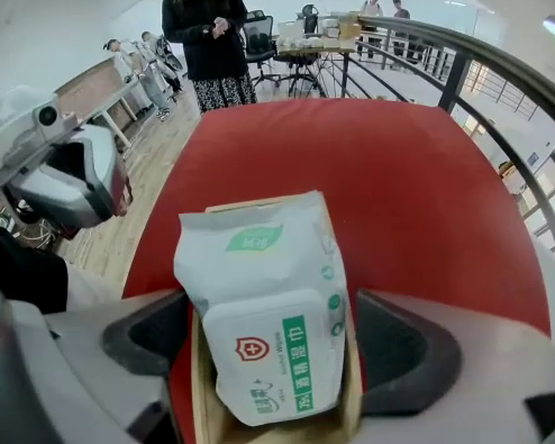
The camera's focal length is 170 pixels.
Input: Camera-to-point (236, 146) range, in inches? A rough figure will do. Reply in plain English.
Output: I'd estimate 14 inches.
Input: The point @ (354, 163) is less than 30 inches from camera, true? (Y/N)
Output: Y.
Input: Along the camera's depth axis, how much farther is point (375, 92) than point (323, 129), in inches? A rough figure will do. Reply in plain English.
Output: Looks like 62 inches.
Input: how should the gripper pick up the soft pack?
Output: grip its sides gently, without squashing it
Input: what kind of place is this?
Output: an indoor workspace with a railing
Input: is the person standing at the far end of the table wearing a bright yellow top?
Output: no, their top is black
